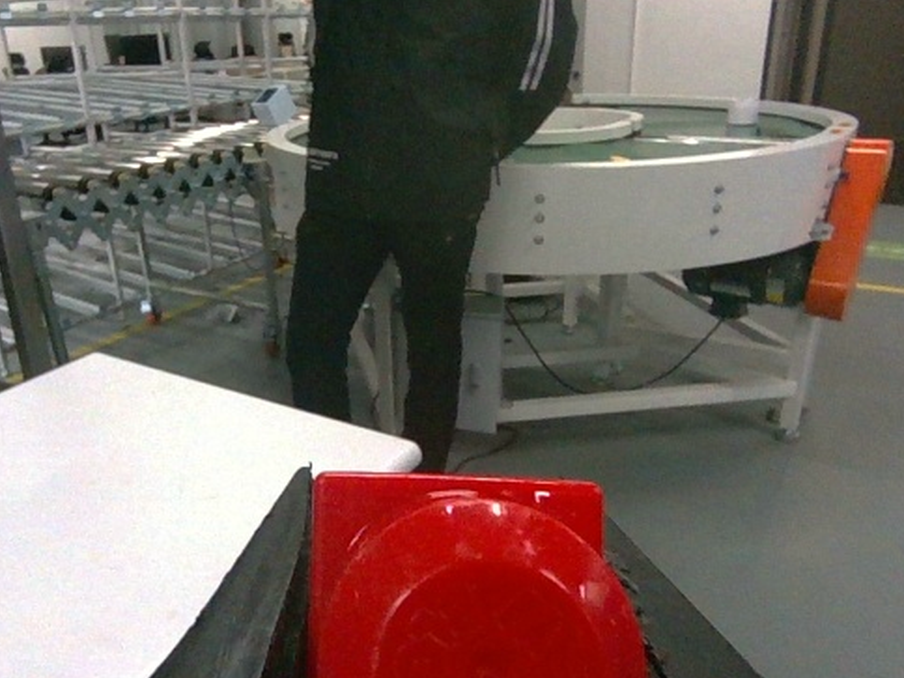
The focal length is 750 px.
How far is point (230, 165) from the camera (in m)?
2.494
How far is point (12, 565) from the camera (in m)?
0.583
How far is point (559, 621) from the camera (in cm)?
6.5
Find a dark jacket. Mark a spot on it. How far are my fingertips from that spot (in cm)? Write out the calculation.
Where the fingertips would meet: at (429, 497), depth ≈ 10.1 cm
Dark jacket: at (445, 45), depth ≈ 136.6 cm
Forward = object depth - fingertip depth = 136.6 - 10.1 = 126.5 cm
Right of the fingertips ≈ 14.2 cm
Down from the fingertips ≈ -53.9 cm
Distance = √(forward² + right² + down²) = √(126.5² + 14.2² + (-53.9)²) = 138.2 cm
